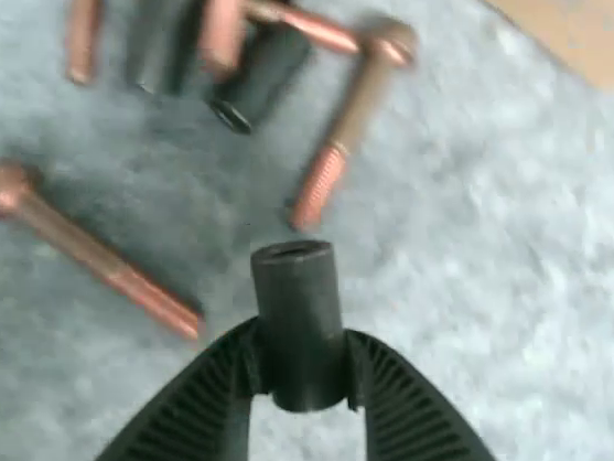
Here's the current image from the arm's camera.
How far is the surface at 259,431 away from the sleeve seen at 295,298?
2.6 inches
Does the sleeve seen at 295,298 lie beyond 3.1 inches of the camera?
Yes
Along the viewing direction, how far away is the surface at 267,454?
5.8 inches
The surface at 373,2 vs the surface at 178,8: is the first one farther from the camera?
Yes
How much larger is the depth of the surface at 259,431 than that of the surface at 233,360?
1.7 inches
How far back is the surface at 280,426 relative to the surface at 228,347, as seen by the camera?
1.5 inches
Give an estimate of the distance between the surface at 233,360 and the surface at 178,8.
3.9 inches
